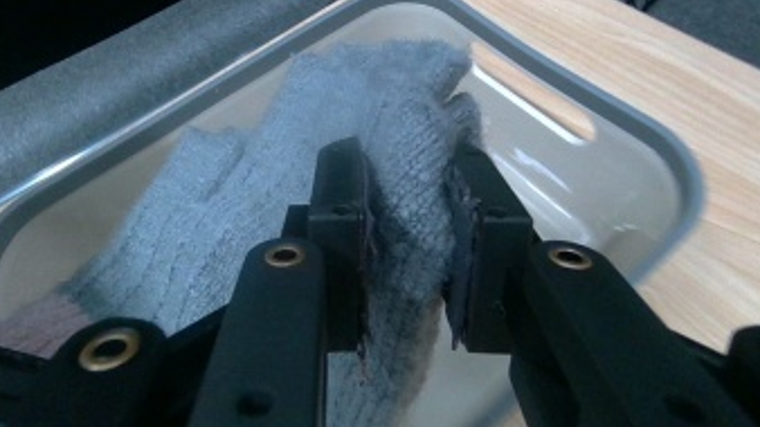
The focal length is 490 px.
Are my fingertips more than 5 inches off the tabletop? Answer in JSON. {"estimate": true}
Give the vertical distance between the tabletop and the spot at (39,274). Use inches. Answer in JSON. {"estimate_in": 2.2}
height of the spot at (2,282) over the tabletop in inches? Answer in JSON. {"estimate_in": 3.0}
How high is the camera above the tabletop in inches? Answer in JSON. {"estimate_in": 10.2}
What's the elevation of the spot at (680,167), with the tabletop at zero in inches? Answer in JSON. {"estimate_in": 3.4}
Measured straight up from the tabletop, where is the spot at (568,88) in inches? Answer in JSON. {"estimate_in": 3.3}
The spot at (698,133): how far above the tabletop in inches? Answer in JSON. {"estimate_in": 0.0}
